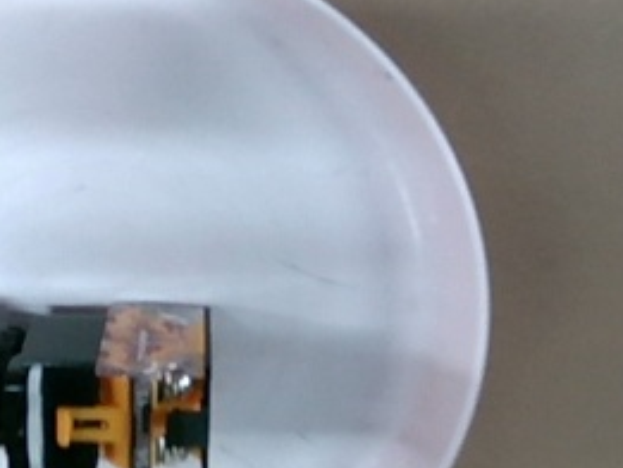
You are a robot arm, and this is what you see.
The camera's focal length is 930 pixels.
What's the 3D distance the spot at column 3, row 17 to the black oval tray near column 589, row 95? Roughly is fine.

I'd need a view that shows the black oval tray, and this one doesn't.

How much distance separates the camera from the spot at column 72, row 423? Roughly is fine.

Roughly 19 centimetres.

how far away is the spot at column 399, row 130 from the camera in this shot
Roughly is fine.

21 centimetres.

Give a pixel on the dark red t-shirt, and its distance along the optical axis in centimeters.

There isn't a dark red t-shirt in this view.

